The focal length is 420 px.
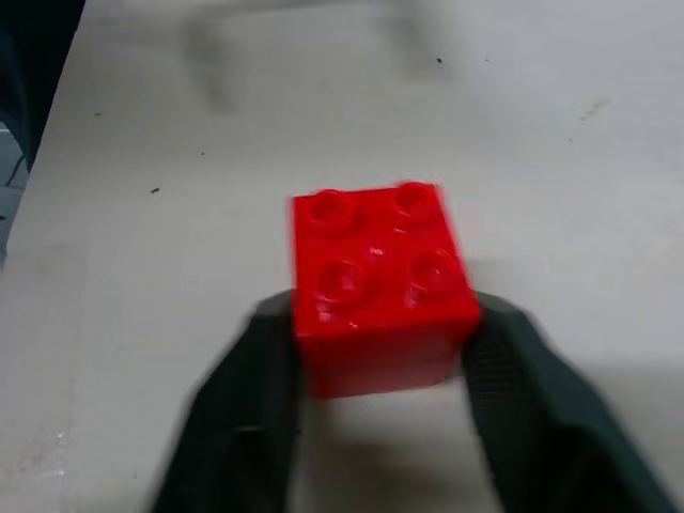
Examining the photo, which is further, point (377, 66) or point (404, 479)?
point (377, 66)

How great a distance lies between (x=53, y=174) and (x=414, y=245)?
0.417 feet

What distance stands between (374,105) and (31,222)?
119 mm

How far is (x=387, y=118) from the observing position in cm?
14.9

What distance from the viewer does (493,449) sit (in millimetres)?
77

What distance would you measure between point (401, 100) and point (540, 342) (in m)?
0.110

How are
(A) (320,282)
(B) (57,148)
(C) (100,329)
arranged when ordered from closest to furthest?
(A) (320,282)
(C) (100,329)
(B) (57,148)

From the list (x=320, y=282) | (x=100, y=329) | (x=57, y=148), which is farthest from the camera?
(x=57, y=148)

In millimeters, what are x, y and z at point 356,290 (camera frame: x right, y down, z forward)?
(4, 6, 74)

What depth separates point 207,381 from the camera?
2.66 inches

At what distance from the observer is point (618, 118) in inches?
5.79

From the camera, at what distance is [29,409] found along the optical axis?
0.097 m

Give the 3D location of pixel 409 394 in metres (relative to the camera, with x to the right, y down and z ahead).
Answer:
(0.016, 0.031, 0.093)

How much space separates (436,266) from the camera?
0.078 m

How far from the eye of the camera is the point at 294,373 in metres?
0.083

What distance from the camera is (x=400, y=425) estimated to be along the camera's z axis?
91mm

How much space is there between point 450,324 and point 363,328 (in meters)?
0.016

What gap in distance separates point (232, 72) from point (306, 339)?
5.23 inches

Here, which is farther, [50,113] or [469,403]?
[50,113]

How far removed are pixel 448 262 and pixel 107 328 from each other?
0.284 ft

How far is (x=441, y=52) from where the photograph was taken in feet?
0.563

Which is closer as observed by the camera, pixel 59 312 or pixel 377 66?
pixel 59 312

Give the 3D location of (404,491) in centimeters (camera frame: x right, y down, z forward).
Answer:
(1.4, 4.7, 8.3)
